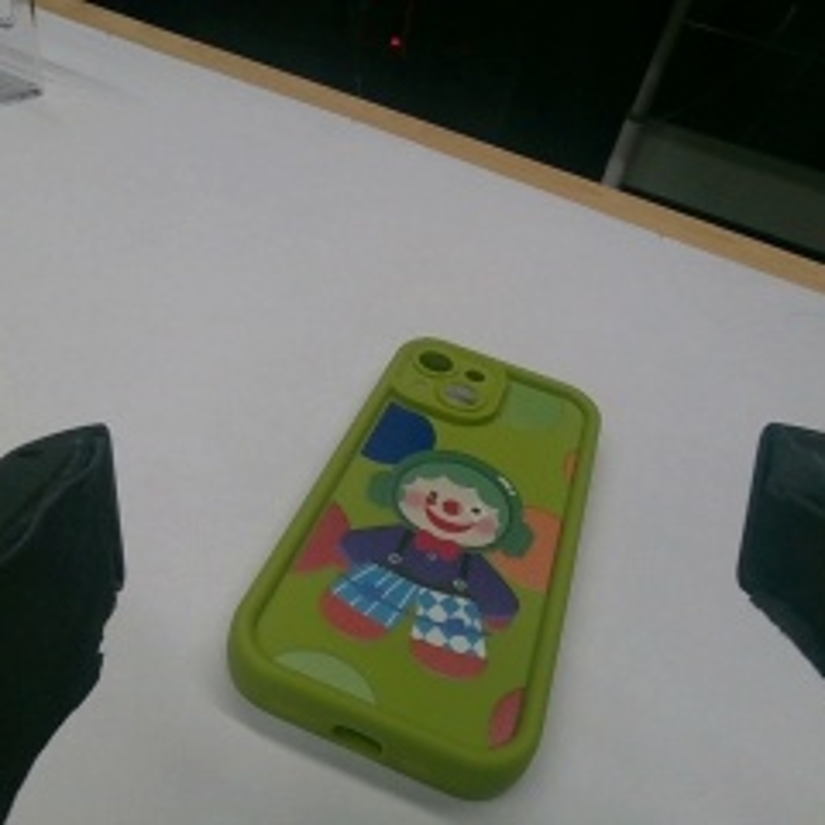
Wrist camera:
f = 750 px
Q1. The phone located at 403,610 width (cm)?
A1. 7.4 cm

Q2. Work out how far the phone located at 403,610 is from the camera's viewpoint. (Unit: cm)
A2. 18.4 cm

